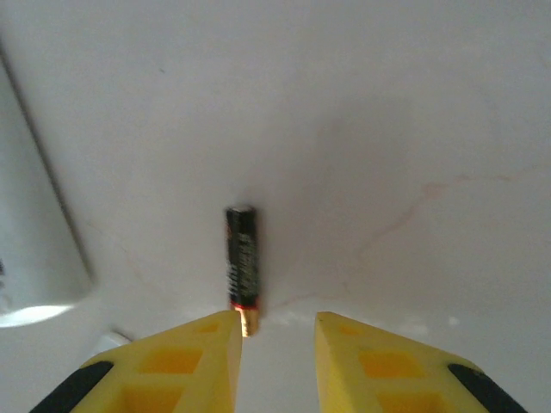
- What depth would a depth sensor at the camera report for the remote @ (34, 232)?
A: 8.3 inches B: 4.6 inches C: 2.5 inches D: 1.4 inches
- B
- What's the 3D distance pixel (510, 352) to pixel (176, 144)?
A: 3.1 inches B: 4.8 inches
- B
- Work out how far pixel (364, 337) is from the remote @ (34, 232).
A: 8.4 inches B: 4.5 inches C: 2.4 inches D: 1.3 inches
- B
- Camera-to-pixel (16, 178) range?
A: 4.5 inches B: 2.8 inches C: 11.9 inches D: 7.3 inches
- A
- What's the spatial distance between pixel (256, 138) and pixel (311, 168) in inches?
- 0.8 inches
